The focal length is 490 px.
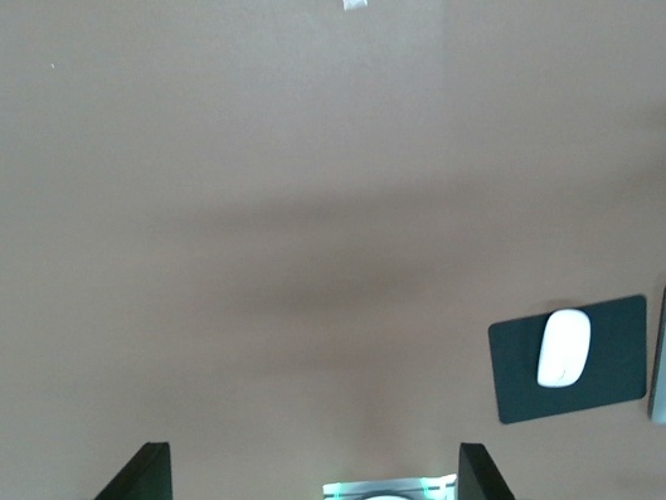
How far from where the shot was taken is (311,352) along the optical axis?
63.3cm

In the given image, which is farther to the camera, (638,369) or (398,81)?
(638,369)

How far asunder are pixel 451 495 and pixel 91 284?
1.914ft

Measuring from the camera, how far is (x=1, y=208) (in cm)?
58.0

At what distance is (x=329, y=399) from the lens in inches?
25.80

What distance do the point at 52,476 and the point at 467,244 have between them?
0.671m

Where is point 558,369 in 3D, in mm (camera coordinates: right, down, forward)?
(293, 156, 619)

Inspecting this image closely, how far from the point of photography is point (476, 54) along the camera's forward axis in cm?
52.3

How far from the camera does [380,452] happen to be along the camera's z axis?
2.238ft

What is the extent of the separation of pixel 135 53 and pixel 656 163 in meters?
0.593

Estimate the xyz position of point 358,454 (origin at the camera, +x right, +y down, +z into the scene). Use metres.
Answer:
(0.036, 0.291, 0.683)

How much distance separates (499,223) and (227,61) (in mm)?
357

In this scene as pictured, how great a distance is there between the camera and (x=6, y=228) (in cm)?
58.8

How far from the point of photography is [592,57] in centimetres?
52.1

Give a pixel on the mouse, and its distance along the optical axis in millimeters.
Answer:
(565, 346), 608 millimeters

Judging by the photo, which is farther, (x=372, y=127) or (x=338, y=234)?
(x=338, y=234)

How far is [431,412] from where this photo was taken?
0.660 m

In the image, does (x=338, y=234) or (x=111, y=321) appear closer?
(x=338, y=234)
